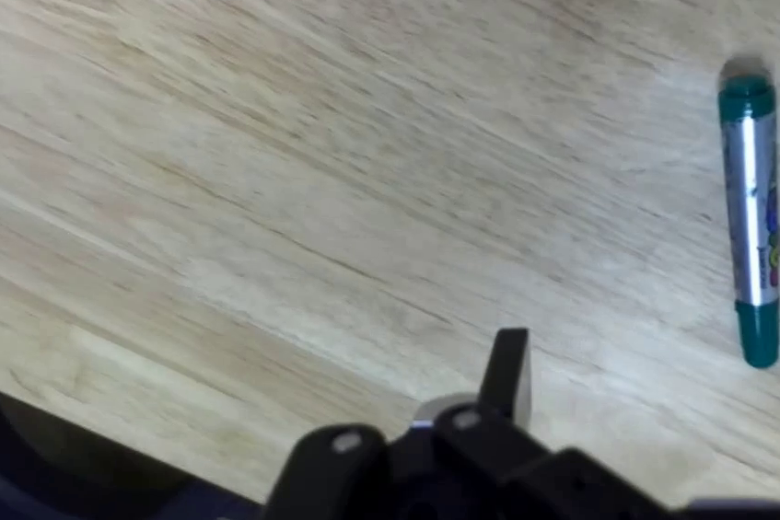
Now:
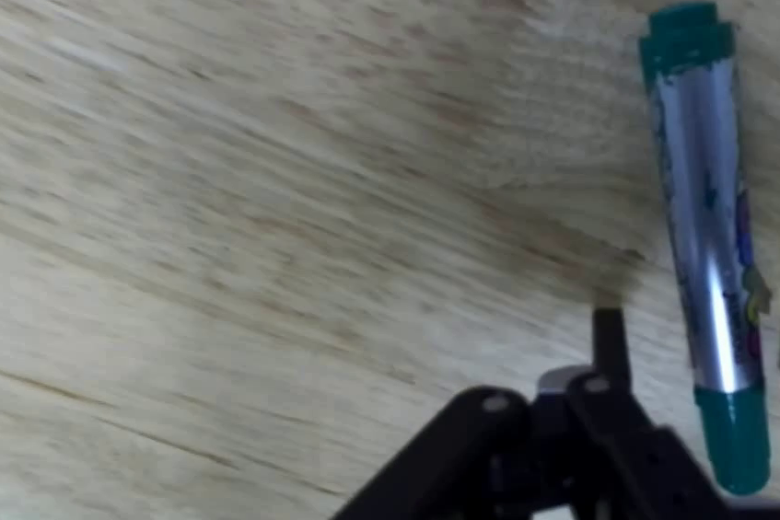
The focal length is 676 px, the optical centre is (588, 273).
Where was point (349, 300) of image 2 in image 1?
[529, 230]
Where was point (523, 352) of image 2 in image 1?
[631, 269]
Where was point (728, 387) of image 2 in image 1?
[756, 302]
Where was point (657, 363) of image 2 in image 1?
[714, 283]
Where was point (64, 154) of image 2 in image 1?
[376, 135]
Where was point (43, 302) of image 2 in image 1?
[353, 218]
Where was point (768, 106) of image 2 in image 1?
out of view
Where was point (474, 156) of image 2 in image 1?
[613, 152]
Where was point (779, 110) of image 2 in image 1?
out of view
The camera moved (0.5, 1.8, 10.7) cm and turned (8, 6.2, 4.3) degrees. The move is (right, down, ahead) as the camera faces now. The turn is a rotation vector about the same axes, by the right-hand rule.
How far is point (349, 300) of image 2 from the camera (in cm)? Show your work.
Same point in image 1: (529, 230)
Lens distortion: small
With the camera's turn undone = (529, 230) rotated by (-8, -6.2, -4.3) degrees = (455, 332)
Disparity in x = 455 - 349 = 106 px
Pixels from centre = 455 - 588 = -133 px
Depth = (focal length * move right - pixels from centre * move ahead) / disparity = (676 * 0.5 - (-133) * 10.7) / 106 = (338 - (-1423.1)) / 106 = 1761.1 / 106 = 16.6 cm
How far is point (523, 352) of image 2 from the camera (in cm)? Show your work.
Same point in image 1: (631, 269)
Lens distortion: small
With the camera's turn undone = (631, 269) rotated by (-8, -6.2, -4.3) degrees = (561, 363)
Disparity in x = 561 - 523 = 38 px
Pixels from centre = 561 - 588 = -27 px
Depth = (focal length * move right - pixels from centre * move ahead) / disparity = (676 * 0.5 - (-27) * 10.7) / 38 = (338 - (-288.9)) / 38 = 626.9 / 38 = 16.5 cm
